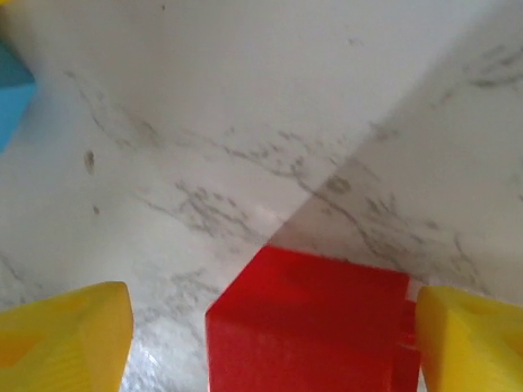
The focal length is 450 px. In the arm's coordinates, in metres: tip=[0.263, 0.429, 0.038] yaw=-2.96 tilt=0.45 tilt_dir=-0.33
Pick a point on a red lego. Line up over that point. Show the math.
Red lego: at (305, 330)
Going straight down, the gripper lands at: (275, 305)
Offset right in the image ≈ 0.008 m
Offset up in the image ≈ -0.002 m
Image right, in the arm's axes = (cos(yaw), sin(yaw)) = (cos(-2.96), sin(-2.96)) = (-0.984, -0.181)
Image up, in the arm's axes = (-sin(yaw), cos(yaw)) = (0.181, -0.984)
Move = offset right × image right + offset up × image up = 0.008 × (-0.984, -0.181) + (-0.002) × (0.181, -0.984) = (-0.008, 0.001) m
New position = tip + move = (0.263, 0.429) + (-0.008, 0.001) = (0.255, 0.430) m
Length of the move = √((-0.008)² + 0.001²) = 0.008 m
Lined up already (within 0.02 m)? 0.008 < 0.02, so yes
